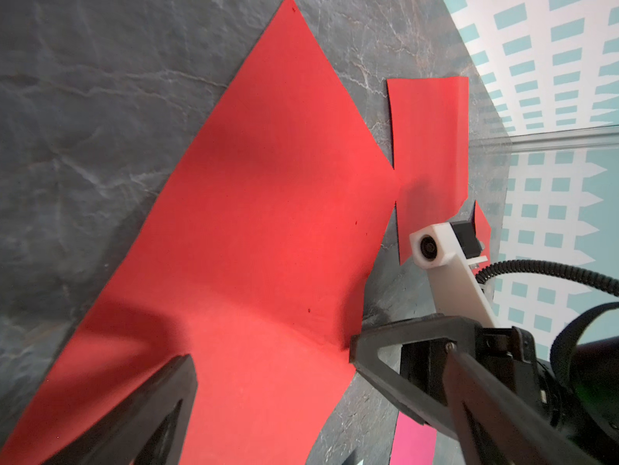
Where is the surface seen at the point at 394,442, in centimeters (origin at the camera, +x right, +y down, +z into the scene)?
(8.7, 20.2, 27.0)

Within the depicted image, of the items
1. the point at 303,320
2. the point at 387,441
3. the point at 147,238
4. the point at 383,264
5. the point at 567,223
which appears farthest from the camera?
the point at 567,223

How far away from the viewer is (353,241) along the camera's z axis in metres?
0.183

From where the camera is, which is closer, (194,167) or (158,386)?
(158,386)

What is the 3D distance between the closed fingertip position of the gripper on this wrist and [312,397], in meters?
0.089

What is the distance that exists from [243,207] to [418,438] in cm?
35.6

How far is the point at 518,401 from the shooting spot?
7.1 centimetres

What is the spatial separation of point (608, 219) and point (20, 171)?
83.7 cm

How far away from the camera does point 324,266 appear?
164mm

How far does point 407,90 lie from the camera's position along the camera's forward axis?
214mm

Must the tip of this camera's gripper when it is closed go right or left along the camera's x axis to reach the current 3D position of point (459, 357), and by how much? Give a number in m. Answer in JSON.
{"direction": "right", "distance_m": 0.049}

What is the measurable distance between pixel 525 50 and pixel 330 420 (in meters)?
0.492

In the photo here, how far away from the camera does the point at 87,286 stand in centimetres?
8.5

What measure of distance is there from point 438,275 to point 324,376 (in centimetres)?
12.6

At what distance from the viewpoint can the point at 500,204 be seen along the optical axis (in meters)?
0.543

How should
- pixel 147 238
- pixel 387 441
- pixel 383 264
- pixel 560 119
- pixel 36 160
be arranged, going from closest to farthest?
1. pixel 36 160
2. pixel 147 238
3. pixel 383 264
4. pixel 387 441
5. pixel 560 119

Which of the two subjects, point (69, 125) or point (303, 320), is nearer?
point (69, 125)

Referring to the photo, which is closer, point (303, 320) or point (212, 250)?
point (212, 250)

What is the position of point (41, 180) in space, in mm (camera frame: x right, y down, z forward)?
(-77, -14, 76)

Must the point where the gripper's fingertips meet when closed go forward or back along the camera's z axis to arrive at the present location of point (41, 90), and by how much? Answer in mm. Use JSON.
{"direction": "back", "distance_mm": 23}

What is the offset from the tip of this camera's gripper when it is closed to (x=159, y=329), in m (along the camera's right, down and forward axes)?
(-0.060, -0.013, 0.005)

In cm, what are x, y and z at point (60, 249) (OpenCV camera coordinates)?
(-7.5, 0.5, 8.0)

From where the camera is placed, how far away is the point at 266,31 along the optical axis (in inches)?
4.67

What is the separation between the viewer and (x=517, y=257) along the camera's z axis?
0.630m

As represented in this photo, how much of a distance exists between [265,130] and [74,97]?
0.068m

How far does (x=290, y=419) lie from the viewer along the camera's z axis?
6.21 inches

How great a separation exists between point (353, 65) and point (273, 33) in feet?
0.207
